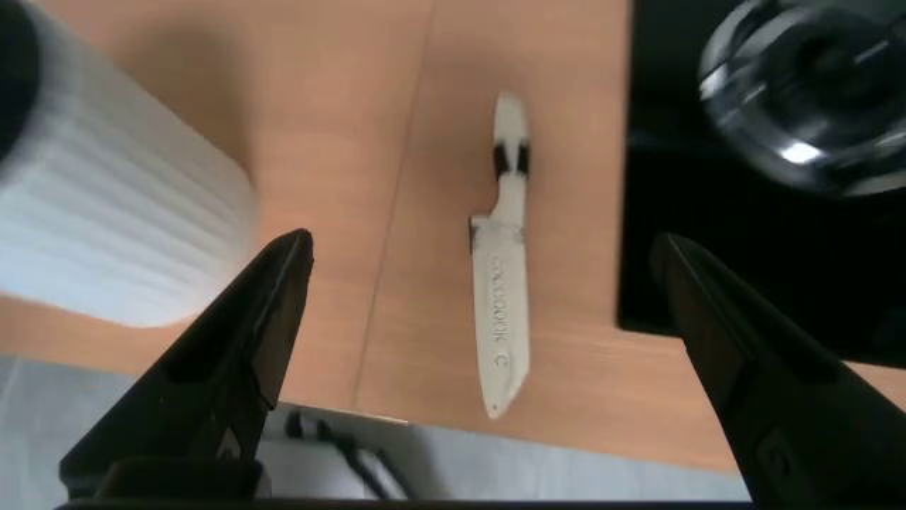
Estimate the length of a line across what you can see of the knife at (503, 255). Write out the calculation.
Real size ≈ 4.4 cm
Opposite edges: (472, 255), (526, 255)
Apparent size = 526 - 472 = 54 px
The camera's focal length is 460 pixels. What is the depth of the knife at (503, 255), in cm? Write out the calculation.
Depth = focal length × real size / apparent size = 460 × 4.4 / 54 = 37.5 cm
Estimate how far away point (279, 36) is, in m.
0.491
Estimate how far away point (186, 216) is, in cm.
32.0
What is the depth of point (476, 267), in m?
0.386
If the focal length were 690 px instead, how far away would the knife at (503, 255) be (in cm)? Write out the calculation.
Depth = focal length × real size / apparent size = 690 × 4.4 / 54 = 56.2 cm
